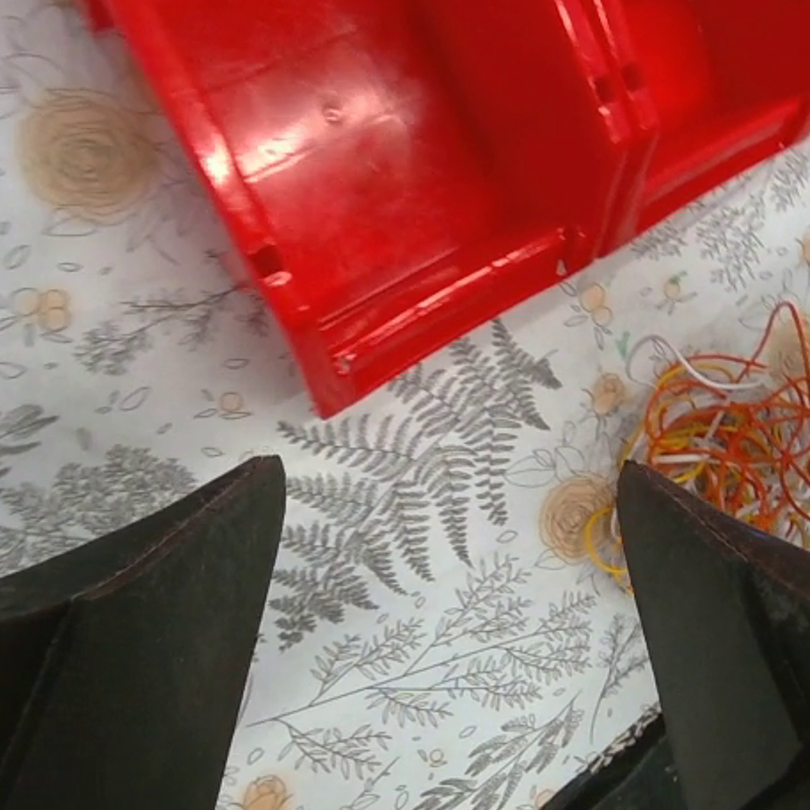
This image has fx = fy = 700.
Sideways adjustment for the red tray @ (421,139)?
1.3 cm to the left
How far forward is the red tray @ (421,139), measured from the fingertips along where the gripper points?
roughly 16.0 cm
